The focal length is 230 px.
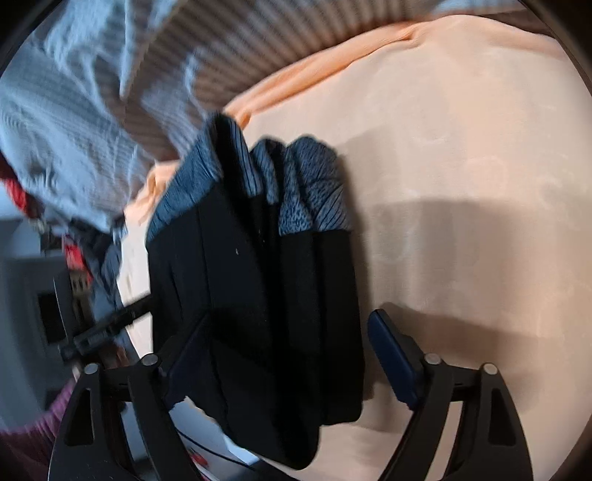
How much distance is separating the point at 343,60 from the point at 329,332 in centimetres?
20.0

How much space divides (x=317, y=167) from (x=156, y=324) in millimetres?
233

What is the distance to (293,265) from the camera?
0.105 meters

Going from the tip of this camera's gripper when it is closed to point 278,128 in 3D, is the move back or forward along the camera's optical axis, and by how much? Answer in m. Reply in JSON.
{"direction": "forward", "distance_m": 0.054}

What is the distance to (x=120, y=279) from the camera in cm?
49.6

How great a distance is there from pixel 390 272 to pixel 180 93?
25.6cm

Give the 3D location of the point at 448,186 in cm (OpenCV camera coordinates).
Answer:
(8.4, -3.5, 10.2)

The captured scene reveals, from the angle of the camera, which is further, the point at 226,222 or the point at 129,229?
the point at 129,229

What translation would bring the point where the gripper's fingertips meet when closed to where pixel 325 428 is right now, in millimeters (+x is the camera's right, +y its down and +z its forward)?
(23, 104, 12)

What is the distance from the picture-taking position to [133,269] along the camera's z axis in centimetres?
45.8

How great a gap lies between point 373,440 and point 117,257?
84.9cm

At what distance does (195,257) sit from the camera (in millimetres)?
128

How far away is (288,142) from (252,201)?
0.329ft

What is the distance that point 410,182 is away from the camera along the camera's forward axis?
0.116m

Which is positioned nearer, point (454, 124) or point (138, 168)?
point (454, 124)

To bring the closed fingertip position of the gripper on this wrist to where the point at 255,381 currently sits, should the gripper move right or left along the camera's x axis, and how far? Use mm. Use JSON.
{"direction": "left", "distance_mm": 21}

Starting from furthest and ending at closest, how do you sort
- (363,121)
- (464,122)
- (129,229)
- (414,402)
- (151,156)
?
(129,229) > (151,156) > (363,121) > (464,122) > (414,402)

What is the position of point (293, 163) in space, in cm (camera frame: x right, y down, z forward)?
(-0.1, -4.5, 11.4)

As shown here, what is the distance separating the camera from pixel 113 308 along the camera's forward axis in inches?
26.95

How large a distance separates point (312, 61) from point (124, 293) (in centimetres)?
64.1

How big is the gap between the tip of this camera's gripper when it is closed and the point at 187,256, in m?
0.078

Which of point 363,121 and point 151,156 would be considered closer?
point 363,121

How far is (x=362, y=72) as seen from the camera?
134mm

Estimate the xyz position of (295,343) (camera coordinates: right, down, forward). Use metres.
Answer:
(0.000, 0.043, 0.102)

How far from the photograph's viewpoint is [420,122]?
11.0 cm

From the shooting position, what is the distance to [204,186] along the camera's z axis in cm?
10.7

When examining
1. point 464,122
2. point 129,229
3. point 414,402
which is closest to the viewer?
point 414,402
